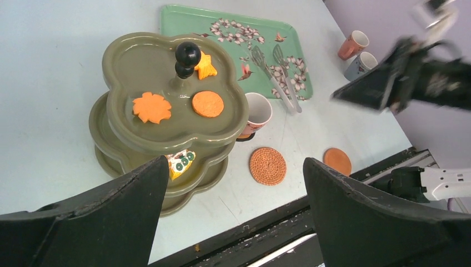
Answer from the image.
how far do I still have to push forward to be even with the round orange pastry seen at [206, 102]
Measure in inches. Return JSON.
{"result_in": 6.3}
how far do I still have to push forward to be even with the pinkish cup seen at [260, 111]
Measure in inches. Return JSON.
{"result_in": 12.3}
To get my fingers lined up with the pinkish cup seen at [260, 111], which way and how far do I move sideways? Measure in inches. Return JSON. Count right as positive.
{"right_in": 2.3}
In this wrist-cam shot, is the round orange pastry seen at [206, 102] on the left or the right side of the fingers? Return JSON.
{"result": "left"}
